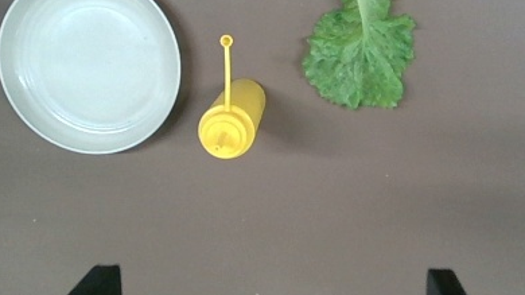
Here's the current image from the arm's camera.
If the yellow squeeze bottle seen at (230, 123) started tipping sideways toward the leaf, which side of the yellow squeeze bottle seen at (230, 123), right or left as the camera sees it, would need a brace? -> Right
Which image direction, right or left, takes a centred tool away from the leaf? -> Left
